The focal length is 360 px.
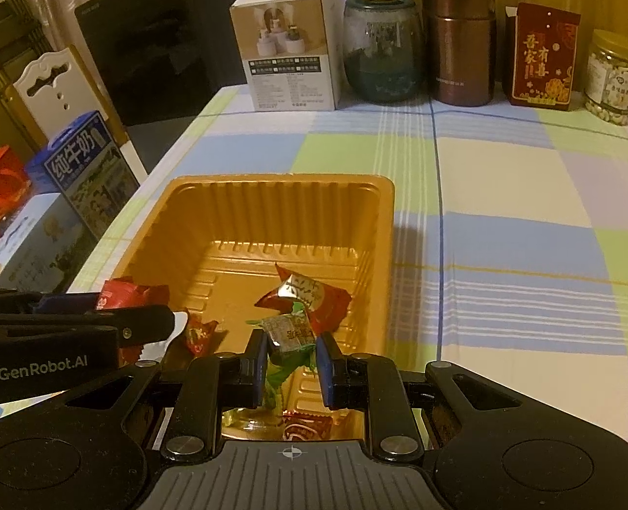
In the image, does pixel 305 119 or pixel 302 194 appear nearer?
pixel 302 194

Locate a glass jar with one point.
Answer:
(383, 51)

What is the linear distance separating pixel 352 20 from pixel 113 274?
0.45 m

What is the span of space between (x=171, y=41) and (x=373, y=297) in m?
0.74

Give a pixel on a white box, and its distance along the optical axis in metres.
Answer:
[288,56], 0.466 metres

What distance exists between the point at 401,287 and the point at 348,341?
0.229 ft

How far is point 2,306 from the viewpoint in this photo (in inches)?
5.48

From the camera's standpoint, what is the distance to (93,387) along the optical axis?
0.07 metres

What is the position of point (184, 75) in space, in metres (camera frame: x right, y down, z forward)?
(-0.288, -0.408, 0.721)

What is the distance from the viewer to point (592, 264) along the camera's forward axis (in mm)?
277

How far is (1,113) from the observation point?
3.965 feet

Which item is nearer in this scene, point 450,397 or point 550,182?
point 450,397

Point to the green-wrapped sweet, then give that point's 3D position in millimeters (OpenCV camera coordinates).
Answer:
[288,339], at (-10, 34, 142)

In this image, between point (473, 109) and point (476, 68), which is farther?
point (473, 109)

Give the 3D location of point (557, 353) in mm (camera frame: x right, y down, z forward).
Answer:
(193, 77, 233)

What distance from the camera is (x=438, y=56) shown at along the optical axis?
458 millimetres

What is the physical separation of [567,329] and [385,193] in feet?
0.64

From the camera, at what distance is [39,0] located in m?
1.18

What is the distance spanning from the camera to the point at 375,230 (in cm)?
27.0

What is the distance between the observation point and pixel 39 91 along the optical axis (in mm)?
910

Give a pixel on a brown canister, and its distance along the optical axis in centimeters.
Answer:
(461, 42), 42.2 centimeters
